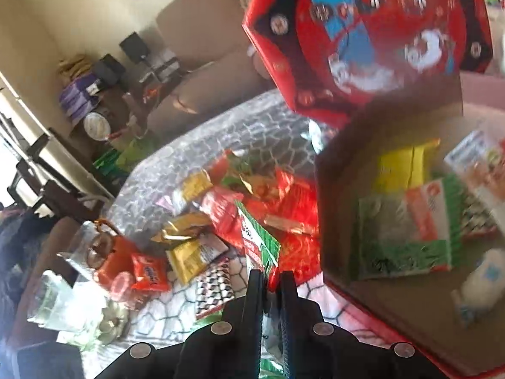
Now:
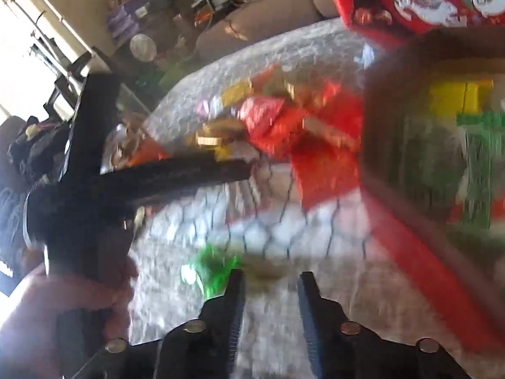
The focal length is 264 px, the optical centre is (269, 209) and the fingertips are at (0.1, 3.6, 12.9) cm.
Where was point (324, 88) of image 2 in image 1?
[278, 178]
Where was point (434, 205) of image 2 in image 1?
[393, 276]
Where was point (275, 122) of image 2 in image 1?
[237, 217]
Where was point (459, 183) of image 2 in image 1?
[411, 254]
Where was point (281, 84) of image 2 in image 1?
[237, 176]
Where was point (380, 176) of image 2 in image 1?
[341, 275]
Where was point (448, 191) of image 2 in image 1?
[404, 261]
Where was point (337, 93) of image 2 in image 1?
[291, 185]
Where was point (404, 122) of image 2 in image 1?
[358, 203]
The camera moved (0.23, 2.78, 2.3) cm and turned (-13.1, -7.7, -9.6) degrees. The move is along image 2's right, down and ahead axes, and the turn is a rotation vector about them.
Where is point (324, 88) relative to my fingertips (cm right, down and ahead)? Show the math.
Match in image 1: (278, 178)
Lens distortion: too large to triangulate
Depth ≈ 22.2 cm
Right of the camera ≈ 5.1 cm
Down from the camera ≈ -11.2 cm
From the fingertips = (right, down, depth) - fingertips = (5.1, -11.2, 22.2) - (0.1, 3.6, 12.9) = (5.0, -14.8, 9.3) cm
Would closing now pinch that exact spot? no
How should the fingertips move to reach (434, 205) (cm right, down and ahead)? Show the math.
Match in image 1: (393, 276)
Lens distortion: too large to triangulate
Depth ≈ 12.9 cm
Right of the camera ≈ 9.4 cm
Down from the camera ≈ -0.2 cm
From the fingertips = (right, down, depth) - fingertips = (9.4, -0.2, 12.9) - (0.1, 3.6, 12.9) = (9.3, -3.8, 0.0) cm
Would closing now pinch that exact spot? no
